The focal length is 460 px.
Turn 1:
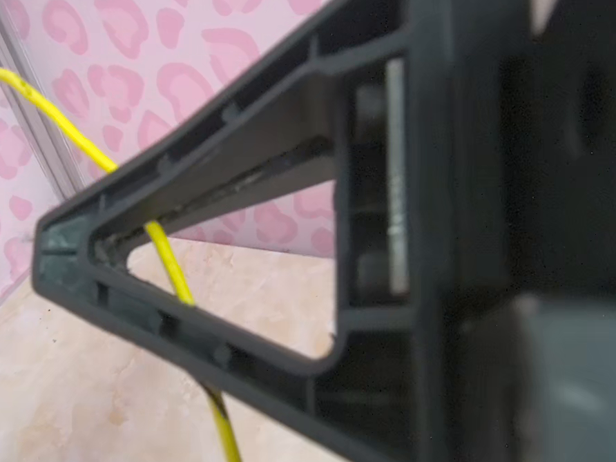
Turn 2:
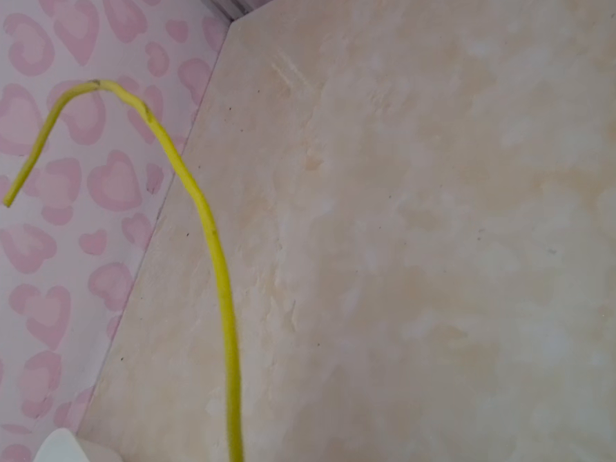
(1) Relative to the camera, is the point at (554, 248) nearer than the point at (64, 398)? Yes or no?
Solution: Yes
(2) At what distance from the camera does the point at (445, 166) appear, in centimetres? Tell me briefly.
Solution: The point at (445, 166) sits about 34.9 cm away.
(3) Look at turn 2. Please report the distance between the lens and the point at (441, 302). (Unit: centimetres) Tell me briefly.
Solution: About 30.3 cm.
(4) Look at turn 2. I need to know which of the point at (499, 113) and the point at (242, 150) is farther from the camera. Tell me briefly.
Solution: the point at (242, 150)
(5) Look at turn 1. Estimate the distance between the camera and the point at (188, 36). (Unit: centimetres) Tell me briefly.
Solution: Roughly 50.2 cm from the viewpoint.
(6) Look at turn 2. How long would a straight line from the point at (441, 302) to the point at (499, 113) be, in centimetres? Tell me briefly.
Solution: I'd say 12.7 cm.
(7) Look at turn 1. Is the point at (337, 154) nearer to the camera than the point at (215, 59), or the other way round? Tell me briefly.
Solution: the point at (337, 154)
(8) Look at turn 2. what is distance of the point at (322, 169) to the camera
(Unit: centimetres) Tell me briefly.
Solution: Roughly 42.9 cm from the viewpoint.
